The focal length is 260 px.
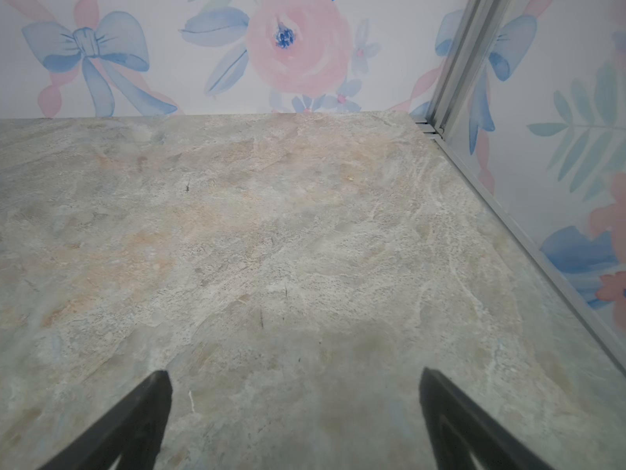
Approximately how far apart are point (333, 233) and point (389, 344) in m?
0.100

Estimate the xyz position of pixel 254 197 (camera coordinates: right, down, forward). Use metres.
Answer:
(-0.062, -0.036, 0.268)

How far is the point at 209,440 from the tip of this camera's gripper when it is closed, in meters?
0.087

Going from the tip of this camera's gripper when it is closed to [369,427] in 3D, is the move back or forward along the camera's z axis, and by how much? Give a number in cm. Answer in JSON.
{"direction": "forward", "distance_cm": 5.9}

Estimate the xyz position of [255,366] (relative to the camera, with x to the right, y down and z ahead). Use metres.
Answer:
(-0.037, 0.079, 0.167)

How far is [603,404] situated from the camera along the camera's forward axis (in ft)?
0.576

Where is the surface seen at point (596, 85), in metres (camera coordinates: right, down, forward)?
(0.261, -0.130, 0.264)

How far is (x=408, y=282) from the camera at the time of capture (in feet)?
0.716

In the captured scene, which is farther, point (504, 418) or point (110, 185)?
point (110, 185)

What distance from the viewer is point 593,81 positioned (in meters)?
0.266

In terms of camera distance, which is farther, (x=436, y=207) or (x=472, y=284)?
(x=436, y=207)

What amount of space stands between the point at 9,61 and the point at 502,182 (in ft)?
2.159

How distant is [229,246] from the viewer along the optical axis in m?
0.225

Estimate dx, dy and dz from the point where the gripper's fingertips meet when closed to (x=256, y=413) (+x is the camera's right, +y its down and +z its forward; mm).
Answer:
(-25, 46, 57)

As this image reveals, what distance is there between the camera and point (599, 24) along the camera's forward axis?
0.851ft

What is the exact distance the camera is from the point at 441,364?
7.07 inches

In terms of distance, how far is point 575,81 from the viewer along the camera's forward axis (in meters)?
0.280

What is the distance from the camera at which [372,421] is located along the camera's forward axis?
6.10 inches

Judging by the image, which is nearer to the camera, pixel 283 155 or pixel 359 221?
pixel 359 221

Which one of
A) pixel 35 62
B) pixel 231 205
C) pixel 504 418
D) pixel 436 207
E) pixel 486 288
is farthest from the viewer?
pixel 35 62

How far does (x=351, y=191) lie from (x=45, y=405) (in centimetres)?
27.9

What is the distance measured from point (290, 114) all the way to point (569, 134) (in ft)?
1.048

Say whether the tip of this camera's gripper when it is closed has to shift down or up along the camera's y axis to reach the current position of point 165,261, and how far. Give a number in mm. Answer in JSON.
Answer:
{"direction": "up", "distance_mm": 30}

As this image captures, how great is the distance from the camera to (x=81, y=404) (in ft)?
0.469

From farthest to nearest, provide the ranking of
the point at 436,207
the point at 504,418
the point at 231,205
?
the point at 436,207
the point at 231,205
the point at 504,418

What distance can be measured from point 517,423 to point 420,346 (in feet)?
0.200

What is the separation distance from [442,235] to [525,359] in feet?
0.349
